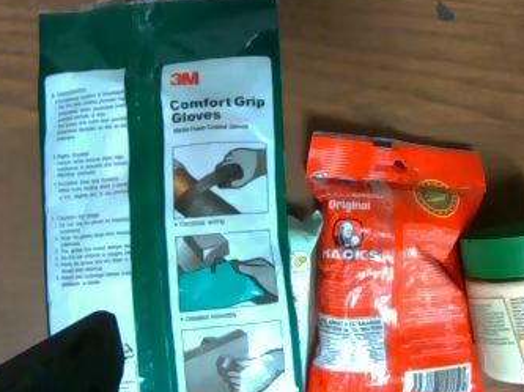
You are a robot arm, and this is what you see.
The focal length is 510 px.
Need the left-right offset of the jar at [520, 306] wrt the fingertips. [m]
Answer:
0.10 m to the right.
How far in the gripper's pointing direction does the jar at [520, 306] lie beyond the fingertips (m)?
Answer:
0.14 m.
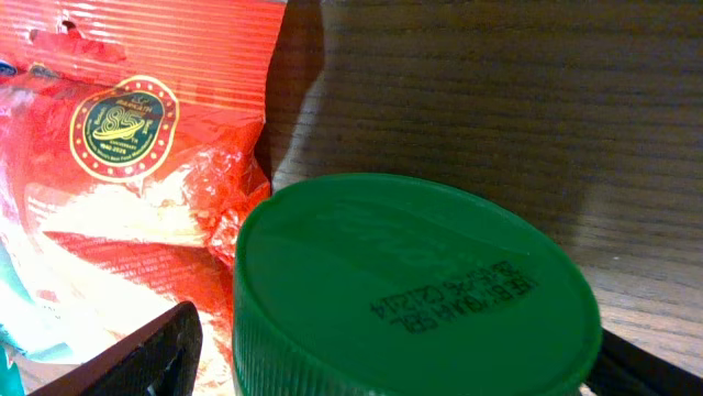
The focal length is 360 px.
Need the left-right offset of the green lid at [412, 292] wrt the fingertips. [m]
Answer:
0.01 m to the right.
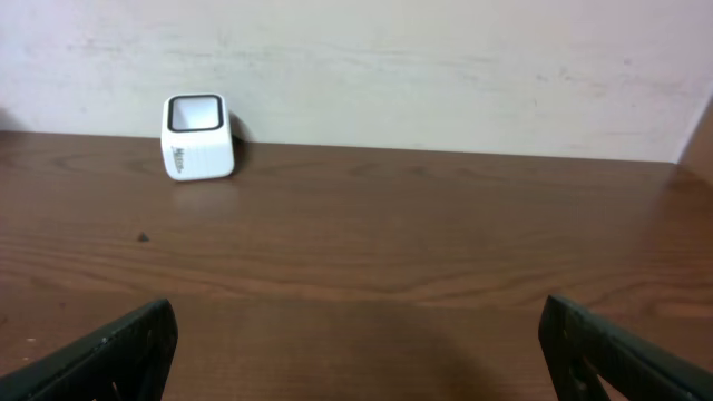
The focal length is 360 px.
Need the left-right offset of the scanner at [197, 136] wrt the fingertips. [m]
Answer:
0.20 m to the left.
